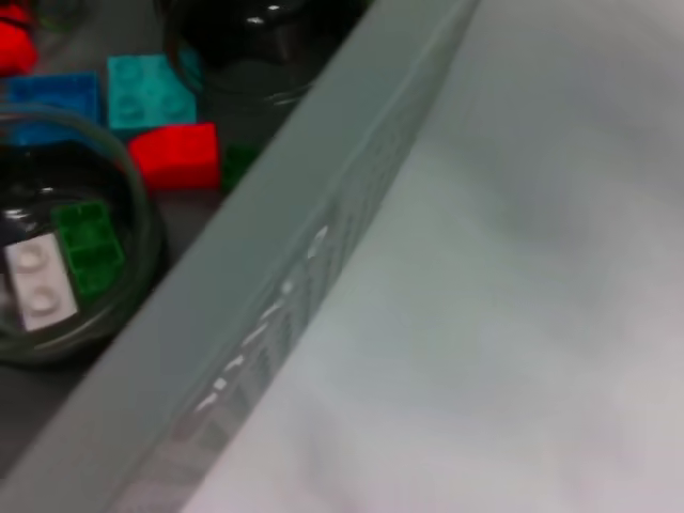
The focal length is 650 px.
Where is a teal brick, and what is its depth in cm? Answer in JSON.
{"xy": [151, 95], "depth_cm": 25.1}
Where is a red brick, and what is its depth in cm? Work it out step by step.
Location: (176, 155)
Edge pixels: (171, 125), (175, 189)
Size in pixels = √((175 − 171)² + (189 − 125)²) = 64 px
True size ≈ 2.3 cm
Distance = focal length × true size / size in pixels = 650 × 2.3 / 64 = 23.4 cm
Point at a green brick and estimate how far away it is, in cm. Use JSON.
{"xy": [89, 249], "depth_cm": 21.7}
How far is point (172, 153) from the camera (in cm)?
23.4
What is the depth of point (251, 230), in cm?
7.9
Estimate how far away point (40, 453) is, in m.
0.069
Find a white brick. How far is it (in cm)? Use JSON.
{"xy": [37, 280], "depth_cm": 21.3}
